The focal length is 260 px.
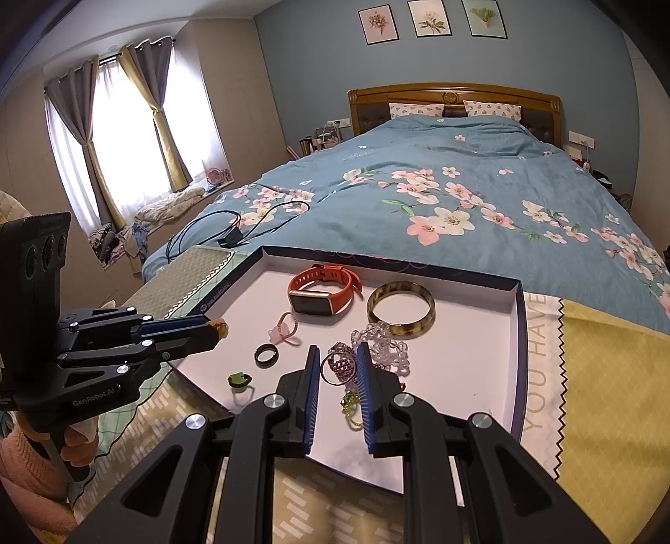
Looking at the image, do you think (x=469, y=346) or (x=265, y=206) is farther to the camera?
(x=265, y=206)

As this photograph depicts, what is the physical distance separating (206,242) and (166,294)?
0.433 m

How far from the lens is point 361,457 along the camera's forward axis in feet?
0.459

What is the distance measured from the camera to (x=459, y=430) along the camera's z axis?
0.067 meters

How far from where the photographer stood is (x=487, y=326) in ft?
0.643

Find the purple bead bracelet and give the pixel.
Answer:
(341, 365)

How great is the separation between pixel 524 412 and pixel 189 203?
7.932 ft

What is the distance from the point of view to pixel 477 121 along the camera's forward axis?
1.261m

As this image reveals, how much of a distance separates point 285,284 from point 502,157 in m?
1.251

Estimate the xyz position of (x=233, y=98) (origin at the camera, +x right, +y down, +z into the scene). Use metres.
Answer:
(-1.009, -1.870, 1.851)

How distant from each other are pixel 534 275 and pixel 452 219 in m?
0.205

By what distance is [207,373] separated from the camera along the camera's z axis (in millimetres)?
214

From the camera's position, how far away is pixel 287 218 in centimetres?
74.9

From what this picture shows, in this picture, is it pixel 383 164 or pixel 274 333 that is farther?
pixel 383 164

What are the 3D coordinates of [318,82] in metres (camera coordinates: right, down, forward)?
(-0.183, -2.047, 1.919)

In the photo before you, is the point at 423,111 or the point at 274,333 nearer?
the point at 274,333

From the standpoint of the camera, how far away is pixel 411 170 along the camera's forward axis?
68.7 centimetres

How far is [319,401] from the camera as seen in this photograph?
17.8 centimetres
